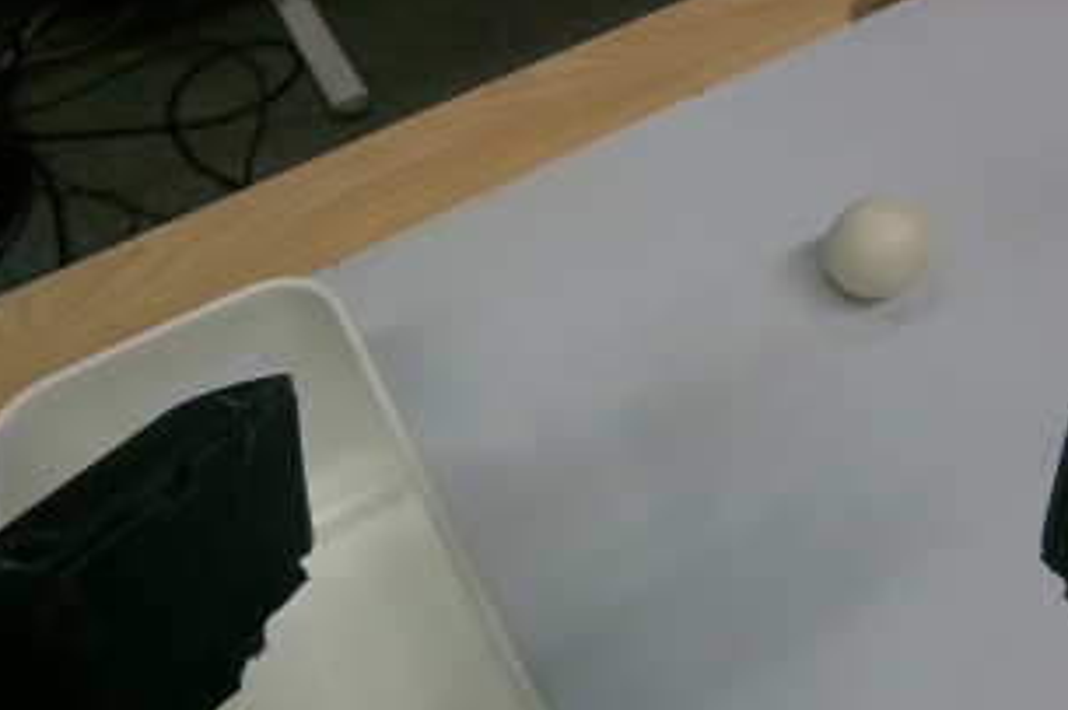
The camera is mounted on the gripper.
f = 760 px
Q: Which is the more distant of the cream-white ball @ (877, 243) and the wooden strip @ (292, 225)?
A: The wooden strip is farther.
